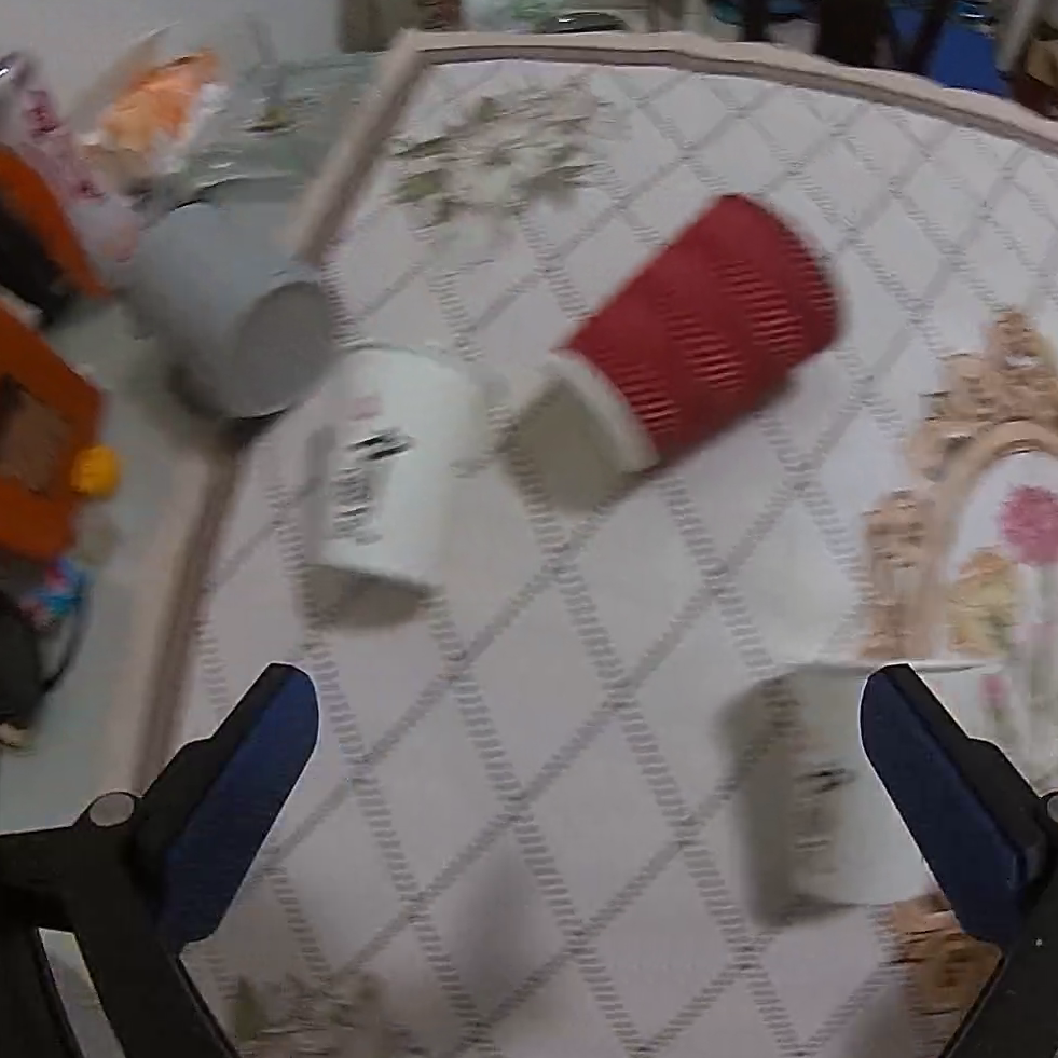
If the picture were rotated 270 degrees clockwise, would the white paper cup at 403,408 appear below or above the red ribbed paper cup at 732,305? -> below
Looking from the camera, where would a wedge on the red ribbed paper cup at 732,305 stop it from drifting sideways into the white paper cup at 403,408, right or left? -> left
